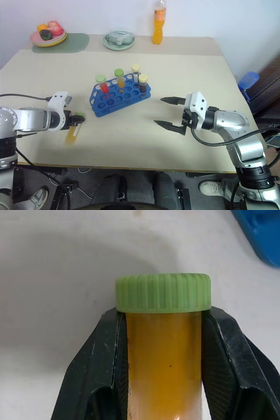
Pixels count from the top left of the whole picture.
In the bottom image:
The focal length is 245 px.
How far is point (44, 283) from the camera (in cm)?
10.0
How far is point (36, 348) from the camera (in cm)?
10.0
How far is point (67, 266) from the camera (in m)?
0.101
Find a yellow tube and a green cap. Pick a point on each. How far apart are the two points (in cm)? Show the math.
Yellow tube: pixel (164, 370), depth ≈ 8.3 cm
Green cap: pixel (164, 292), depth ≈ 7.9 cm
Offset across the image ≈ 2.7 cm
Depth offset = 8.3 - 7.9 = 0.4 cm
Straight-line distance = √(offset across the image² + depth offset²) = √(2.7² + 0.4²) = 2.7 cm
